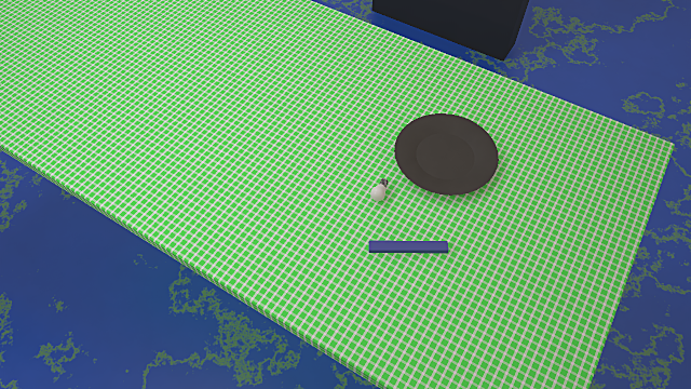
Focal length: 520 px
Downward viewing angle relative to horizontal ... 56°
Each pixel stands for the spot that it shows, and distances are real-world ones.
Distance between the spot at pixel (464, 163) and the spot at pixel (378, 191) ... 174 mm
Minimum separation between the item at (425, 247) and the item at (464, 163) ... 86 mm
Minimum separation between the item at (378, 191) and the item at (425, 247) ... 76 mm
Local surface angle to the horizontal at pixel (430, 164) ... 0°
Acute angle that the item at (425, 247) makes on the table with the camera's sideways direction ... 1°
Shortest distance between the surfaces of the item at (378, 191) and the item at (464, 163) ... 31 mm
